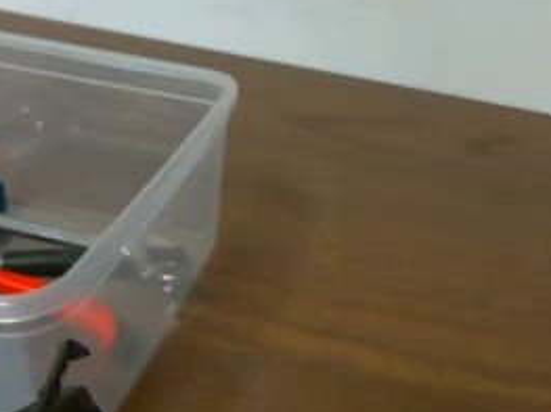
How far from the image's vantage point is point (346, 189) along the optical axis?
1.487 ft

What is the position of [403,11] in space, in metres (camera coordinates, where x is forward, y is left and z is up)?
(0.549, -0.105, 0.161)

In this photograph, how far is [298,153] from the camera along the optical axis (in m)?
0.49

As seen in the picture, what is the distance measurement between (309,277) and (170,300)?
76 mm

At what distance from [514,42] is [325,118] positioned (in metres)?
0.17

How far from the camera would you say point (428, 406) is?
0.998ft

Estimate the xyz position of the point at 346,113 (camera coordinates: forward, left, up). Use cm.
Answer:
(54.6, -5.8, 7.4)

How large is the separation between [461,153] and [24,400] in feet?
1.16

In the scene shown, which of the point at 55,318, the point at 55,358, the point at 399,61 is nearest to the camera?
the point at 55,318

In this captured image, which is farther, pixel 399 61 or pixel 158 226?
pixel 399 61

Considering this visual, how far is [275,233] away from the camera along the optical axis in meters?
0.41

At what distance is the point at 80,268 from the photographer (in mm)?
230

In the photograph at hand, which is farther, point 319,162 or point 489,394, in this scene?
point 319,162

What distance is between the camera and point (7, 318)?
214 mm

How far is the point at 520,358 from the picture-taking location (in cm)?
32.8

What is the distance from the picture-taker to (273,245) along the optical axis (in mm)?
402

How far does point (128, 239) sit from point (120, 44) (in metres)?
0.42

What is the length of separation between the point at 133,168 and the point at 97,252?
0.533ft

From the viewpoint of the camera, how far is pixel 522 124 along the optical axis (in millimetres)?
546

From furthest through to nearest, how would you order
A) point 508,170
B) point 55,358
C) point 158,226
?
1. point 508,170
2. point 158,226
3. point 55,358

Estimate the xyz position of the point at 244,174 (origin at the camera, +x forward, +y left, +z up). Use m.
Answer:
(0.464, 0.019, 0.021)

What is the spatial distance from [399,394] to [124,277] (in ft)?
0.44

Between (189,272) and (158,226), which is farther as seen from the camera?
(189,272)
